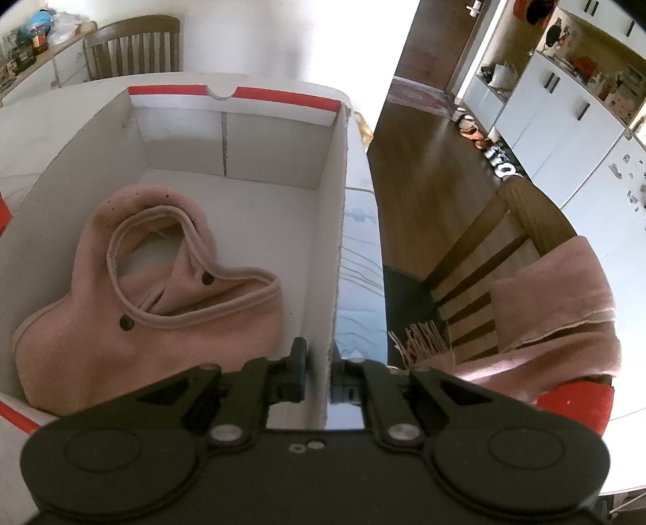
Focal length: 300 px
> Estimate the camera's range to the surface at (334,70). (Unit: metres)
1.010m
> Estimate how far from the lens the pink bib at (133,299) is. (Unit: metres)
0.187m
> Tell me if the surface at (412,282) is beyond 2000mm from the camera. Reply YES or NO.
NO
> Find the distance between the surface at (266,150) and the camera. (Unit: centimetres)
27.2cm
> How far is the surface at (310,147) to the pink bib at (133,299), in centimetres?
20.1cm
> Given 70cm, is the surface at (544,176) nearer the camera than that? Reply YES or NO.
NO
